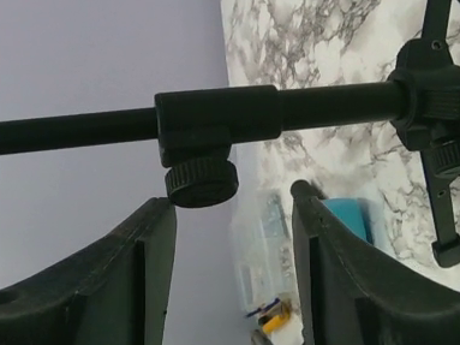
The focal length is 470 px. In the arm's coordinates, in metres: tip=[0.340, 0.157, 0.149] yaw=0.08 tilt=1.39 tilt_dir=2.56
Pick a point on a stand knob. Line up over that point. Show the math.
Stand knob: at (201, 183)
Where the gripper would land: (235, 206)
Gap right in the picture ~ 0.002 m
Gap up in the picture ~ 0.009 m
Picture right, in the arm's axes = (cos(yaw), sin(yaw)) = (cos(0.08), sin(0.08)) = (0.997, 0.080)
Picture up, in the arm's axes = (-sin(yaw), cos(yaw)) = (-0.080, 0.997)
Move = gap right * picture right + gap up * picture up = 0.002 * (0.997, 0.080) + 0.009 * (-0.080, 0.997) = (0.001, 0.009) m
Goal = tip + move = (0.340, 0.157) + (0.001, 0.009) = (0.341, 0.166) m
Distance to move = sqrt(0.001**2 + 0.009**2) = 0.009 m
Already lined up (within 0.02 m)? 0.009 < 0.02, so yes
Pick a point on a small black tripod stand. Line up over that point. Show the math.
Small black tripod stand: at (434, 102)
Where the gripper would land: (235, 206)
Gap right in the picture ~ -0.012 m (as if seen from straight overhead; perspective puts the point's pixel right of the landing spot)
Gap up in the picture ~ 0.028 m
Picture right, in the arm's axes = (cos(yaw), sin(yaw)) = (cos(0.08), sin(0.08)) = (0.997, 0.080)
Picture up, in the arm's axes = (-sin(yaw), cos(yaw)) = (-0.080, 0.997)
Move = gap right * picture right + gap up * picture up = -0.012 * (0.997, 0.080) + 0.028 * (-0.080, 0.997) = (-0.014, 0.027) m
Goal = tip + move = (0.340, 0.157) + (-0.014, 0.027) = (0.326, 0.184) m
Distance to move = sqrt((-0.014)**2 + 0.027**2) = 0.030 m
Already lined up (within 0.02 m)? 0.030 >= 0.02, so no
